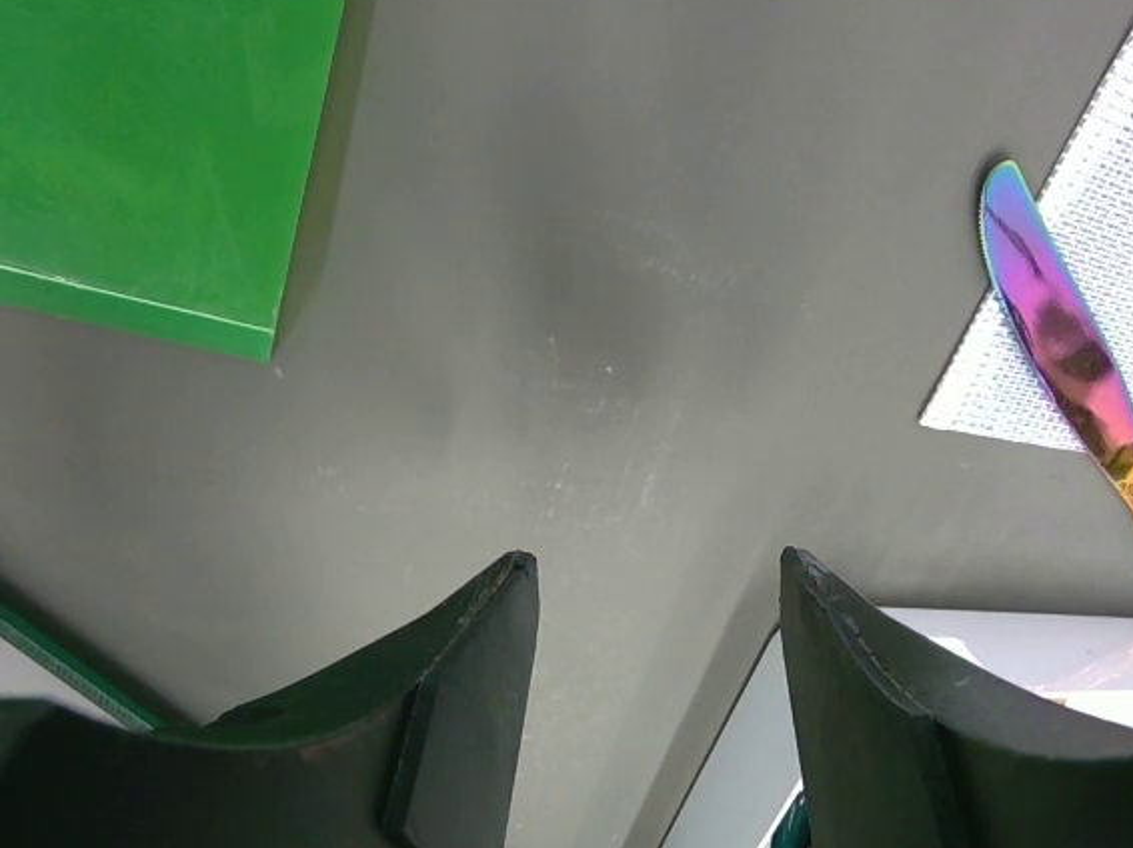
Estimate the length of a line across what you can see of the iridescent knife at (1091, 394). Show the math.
Actual size ≈ 1.9 cm
Edge pixels: (1062, 410), (1122, 379)
Size in the image = sqrt((1122 - 1062)^2 + (410 - 379)^2) = 68 px
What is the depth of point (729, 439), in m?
0.189
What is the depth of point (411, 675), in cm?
8.7
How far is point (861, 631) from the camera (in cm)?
10.2
